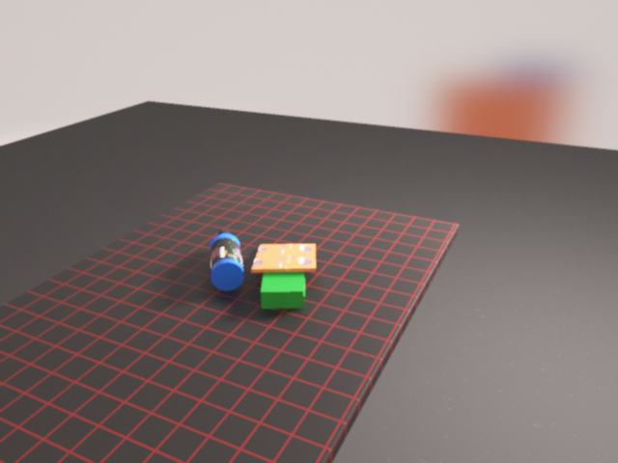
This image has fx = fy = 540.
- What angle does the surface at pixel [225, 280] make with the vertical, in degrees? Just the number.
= 0
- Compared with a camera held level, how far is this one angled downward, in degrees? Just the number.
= 26
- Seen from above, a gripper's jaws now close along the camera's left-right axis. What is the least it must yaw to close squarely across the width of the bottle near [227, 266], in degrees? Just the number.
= 10
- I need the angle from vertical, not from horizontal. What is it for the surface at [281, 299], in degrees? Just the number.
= 0
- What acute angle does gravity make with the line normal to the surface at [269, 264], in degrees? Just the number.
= 11
